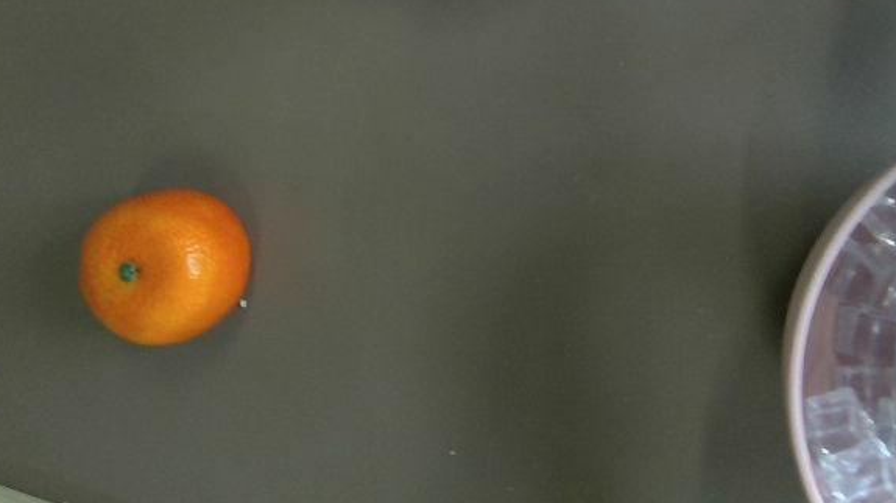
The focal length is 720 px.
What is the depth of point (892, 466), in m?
0.260
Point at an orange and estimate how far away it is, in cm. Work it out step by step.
Location: (167, 257)
Edges: (165, 190), (165, 343)
Apparent size = 343 - 190 = 153 px
True size: about 7.0 cm
Depth = focal length * true size / apparent size = 720 * 7.0 / 153 = 32.9 cm
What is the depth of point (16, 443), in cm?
38.5
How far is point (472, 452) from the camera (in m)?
0.349
